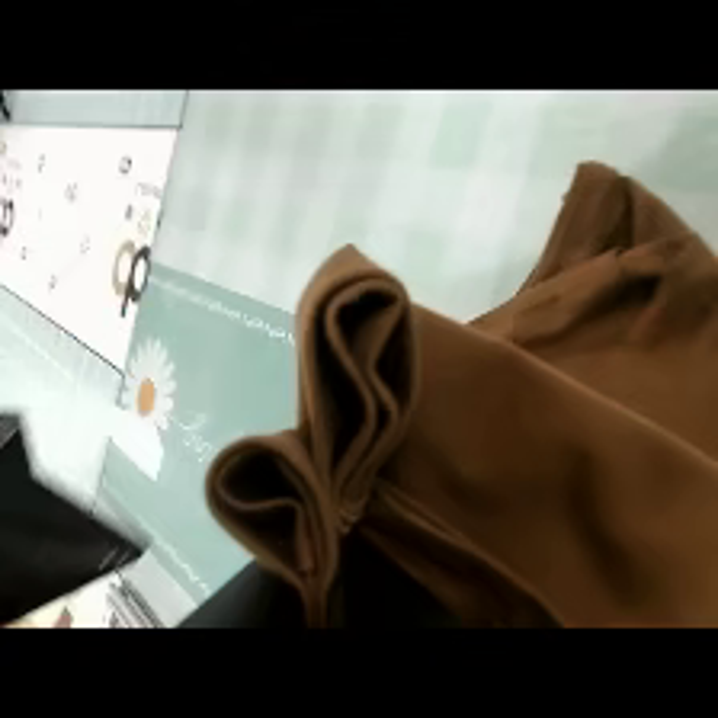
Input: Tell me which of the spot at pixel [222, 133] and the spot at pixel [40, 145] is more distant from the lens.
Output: spot at pixel [40, 145]
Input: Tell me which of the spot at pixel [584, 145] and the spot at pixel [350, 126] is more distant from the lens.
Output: spot at pixel [350, 126]
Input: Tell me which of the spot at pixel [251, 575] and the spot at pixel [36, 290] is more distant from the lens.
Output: spot at pixel [36, 290]
